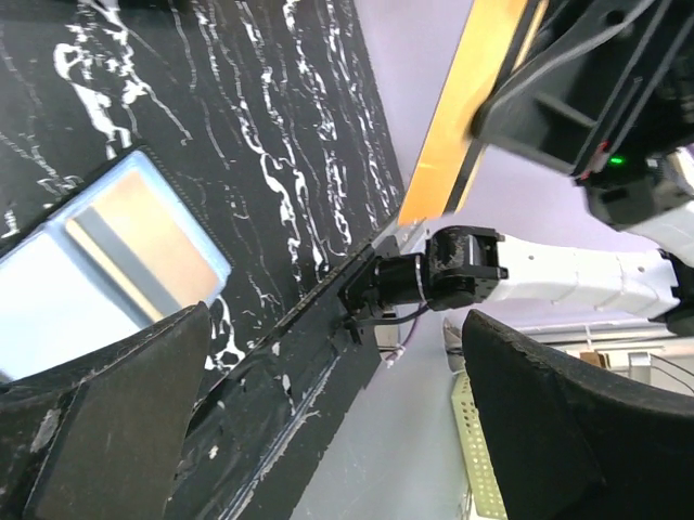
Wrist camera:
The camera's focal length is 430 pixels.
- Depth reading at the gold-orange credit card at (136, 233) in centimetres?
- about 23.0 cm
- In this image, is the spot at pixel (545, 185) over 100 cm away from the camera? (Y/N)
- N
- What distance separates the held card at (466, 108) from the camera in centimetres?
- about 14.8 cm
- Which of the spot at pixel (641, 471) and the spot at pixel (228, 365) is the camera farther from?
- the spot at pixel (228, 365)
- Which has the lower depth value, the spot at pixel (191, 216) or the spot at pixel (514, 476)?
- the spot at pixel (514, 476)
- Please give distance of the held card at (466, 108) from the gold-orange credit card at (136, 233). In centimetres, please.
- about 18.0 cm
